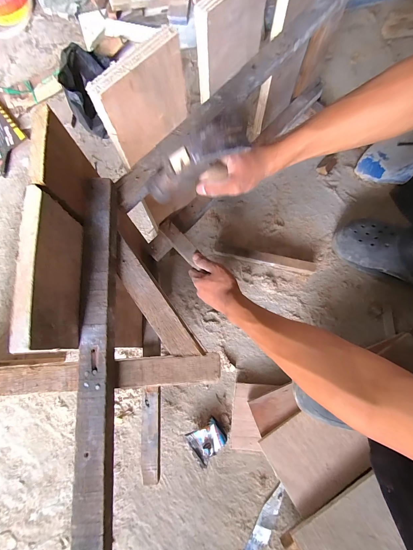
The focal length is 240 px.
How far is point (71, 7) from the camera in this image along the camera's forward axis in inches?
31.97

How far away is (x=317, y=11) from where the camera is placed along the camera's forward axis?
1.364ft

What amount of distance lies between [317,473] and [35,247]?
1.855ft

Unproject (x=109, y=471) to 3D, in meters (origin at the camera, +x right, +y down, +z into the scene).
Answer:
(-0.093, 0.195, 0.217)

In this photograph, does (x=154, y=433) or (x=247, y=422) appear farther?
(x=247, y=422)

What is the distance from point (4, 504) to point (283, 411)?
0.58m

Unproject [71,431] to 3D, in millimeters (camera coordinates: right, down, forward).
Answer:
(-279, 333, 479)

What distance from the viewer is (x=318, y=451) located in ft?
1.35

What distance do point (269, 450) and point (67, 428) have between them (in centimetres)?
41.4

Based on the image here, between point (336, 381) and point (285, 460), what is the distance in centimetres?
30.9

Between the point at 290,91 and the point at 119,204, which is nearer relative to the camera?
the point at 119,204

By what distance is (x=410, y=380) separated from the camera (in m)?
0.18

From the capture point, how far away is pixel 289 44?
0.40m

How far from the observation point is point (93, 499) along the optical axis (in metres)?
0.20

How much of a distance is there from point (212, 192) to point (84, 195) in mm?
168

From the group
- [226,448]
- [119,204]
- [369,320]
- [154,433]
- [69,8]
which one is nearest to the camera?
[119,204]

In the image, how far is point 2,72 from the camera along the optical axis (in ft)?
2.51

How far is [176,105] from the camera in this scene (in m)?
0.33

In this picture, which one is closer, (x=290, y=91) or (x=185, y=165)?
(x=185, y=165)

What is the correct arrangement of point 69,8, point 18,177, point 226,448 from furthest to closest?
point 69,8, point 18,177, point 226,448

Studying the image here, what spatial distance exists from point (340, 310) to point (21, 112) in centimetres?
95.0

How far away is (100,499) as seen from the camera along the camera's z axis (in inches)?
8.01

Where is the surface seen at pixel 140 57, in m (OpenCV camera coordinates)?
(-0.062, -0.208, 0.265)
